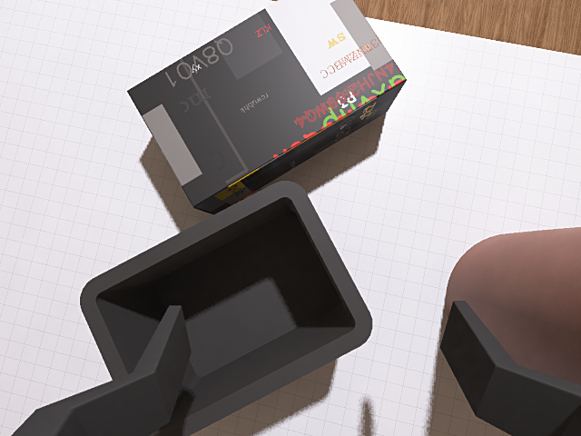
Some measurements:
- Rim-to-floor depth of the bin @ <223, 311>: 2.3 inches
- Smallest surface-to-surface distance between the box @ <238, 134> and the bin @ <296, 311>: 0.5 inches
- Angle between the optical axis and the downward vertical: 5 degrees
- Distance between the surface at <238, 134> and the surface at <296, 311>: 4.3 inches
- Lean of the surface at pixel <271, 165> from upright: 1 degree
